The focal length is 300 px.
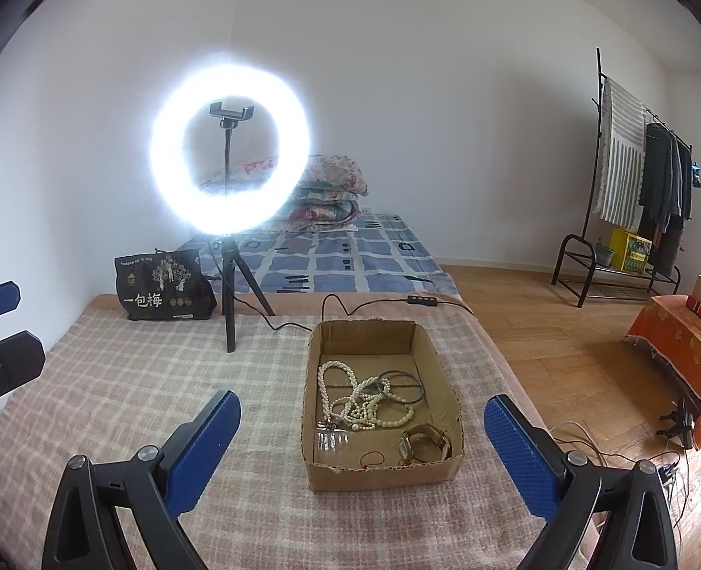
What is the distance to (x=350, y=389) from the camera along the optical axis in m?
0.410

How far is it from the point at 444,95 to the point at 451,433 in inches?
69.22

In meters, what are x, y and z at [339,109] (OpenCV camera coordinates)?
(-0.068, -1.001, 1.464)

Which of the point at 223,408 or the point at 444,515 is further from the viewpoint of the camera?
the point at 444,515

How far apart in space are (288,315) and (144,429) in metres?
0.368

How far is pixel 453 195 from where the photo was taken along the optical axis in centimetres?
168.3

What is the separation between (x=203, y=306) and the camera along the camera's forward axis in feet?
1.861

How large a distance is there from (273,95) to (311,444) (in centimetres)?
46.6

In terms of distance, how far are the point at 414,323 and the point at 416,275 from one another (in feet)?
1.377

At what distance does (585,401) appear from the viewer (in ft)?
2.447

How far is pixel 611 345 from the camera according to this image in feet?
3.393

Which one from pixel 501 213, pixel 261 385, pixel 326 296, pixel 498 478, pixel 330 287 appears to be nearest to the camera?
pixel 498 478

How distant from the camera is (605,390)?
775 mm

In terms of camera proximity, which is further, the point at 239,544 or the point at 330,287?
the point at 330,287

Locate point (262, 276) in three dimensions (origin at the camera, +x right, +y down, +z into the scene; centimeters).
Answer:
(-25.4, -2.7, 82.4)

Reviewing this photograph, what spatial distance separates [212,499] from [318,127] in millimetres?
1702

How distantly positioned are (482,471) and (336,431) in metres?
0.192

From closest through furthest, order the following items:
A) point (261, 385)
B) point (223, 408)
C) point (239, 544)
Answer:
point (223, 408), point (239, 544), point (261, 385)

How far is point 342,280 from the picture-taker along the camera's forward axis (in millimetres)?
814

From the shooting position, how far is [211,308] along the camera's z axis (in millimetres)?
602

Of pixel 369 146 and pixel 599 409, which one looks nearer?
pixel 599 409

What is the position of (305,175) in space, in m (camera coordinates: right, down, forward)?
(-0.182, -0.443, 1.130)

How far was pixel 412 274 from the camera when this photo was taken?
0.881 metres
